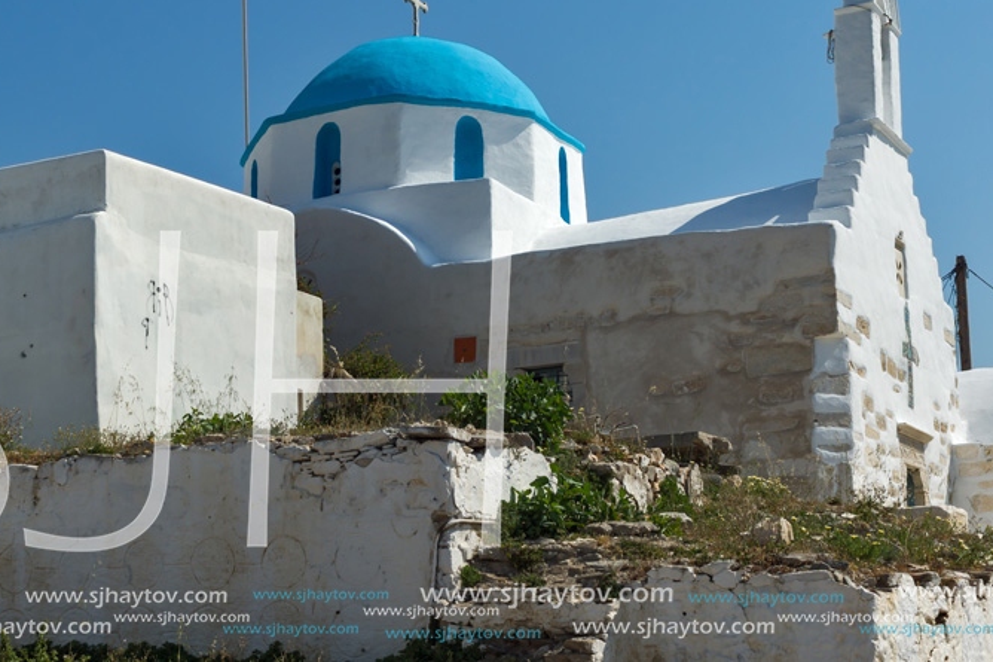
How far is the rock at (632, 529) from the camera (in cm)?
838.3
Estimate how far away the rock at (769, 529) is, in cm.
801.6
